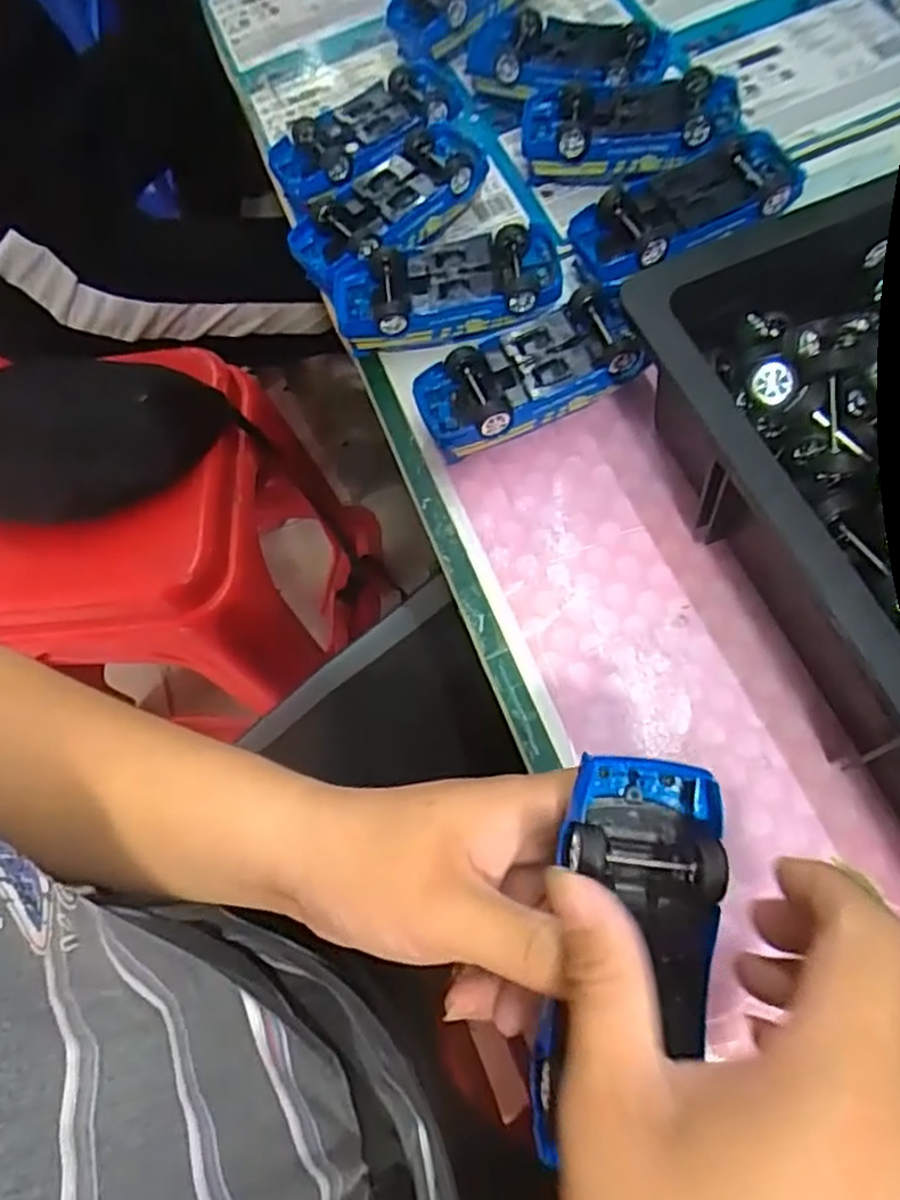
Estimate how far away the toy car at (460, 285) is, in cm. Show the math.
Endpoints: (334, 313), (562, 267)
True size ≈ 13.6 cm
Size in the image = sqrt((562 - 334)^2 + (313 - 267)^2) = 233 px
Focal length ≈ 750 px
Distance = focal length * true size / size in the image = 750 * 13.6 / 233 = 43.8 cm
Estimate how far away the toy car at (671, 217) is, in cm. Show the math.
Endpoints: (576, 266), (799, 166)
True size ≈ 14.6 cm
Size in the image = sqrt((799 - 576)^2 + (266 - 166)^2) = 244 px
Distance = focal length * true size / size in the image = 750 * 14.6 / 244 = 44.9 cm
